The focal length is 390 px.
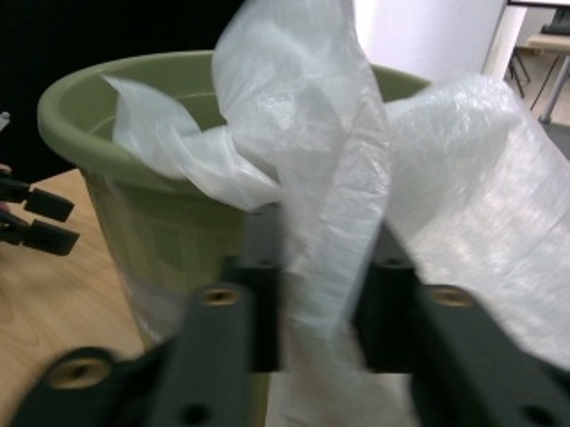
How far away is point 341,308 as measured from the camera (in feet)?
0.268

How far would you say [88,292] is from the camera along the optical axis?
34.0cm

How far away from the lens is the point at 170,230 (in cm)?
14.8

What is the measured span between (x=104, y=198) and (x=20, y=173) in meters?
1.226

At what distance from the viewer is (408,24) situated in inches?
65.13

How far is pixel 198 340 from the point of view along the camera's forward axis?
0.058 m

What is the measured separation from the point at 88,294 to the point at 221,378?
0.336m

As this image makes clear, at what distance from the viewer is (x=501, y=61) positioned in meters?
1.865

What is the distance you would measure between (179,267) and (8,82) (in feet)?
3.874

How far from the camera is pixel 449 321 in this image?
0.062 meters

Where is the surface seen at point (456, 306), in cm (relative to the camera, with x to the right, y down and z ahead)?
(2.9, 1.6, 6.6)

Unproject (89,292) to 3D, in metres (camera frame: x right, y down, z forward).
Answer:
(-0.174, 0.071, 0.340)

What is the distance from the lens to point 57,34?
108.6cm

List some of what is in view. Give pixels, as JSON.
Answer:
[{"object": "clear plastic bag", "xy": [364, 178]}]

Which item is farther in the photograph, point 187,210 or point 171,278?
point 171,278

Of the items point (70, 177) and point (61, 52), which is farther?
point (61, 52)

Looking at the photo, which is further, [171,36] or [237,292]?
[171,36]

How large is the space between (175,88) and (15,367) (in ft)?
0.767
